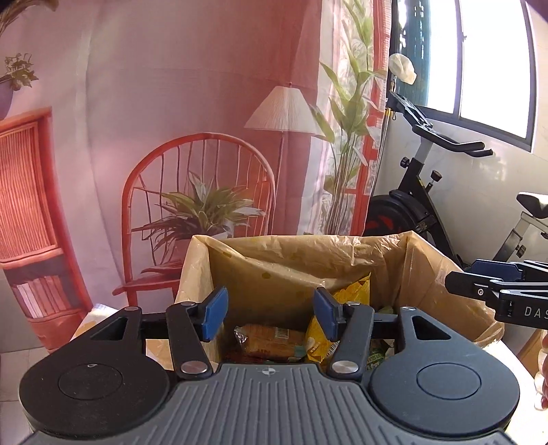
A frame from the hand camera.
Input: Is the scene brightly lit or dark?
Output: It is brightly lit, though the inside of the box is more shaded.
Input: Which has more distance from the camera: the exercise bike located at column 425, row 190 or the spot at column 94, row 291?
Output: exercise bike located at column 425, row 190
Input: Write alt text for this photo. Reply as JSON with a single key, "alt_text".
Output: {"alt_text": "Black robot gripper fingers in front of an open cardboard box holding packaged items, with a printed room backdrop behind it."}
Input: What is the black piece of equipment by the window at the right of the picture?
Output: An exercise bike
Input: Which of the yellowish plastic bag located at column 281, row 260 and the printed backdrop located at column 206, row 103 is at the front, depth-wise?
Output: yellowish plastic bag
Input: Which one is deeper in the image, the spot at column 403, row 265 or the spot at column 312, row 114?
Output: spot at column 312, row 114
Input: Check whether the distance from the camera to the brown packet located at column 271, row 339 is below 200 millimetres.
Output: no
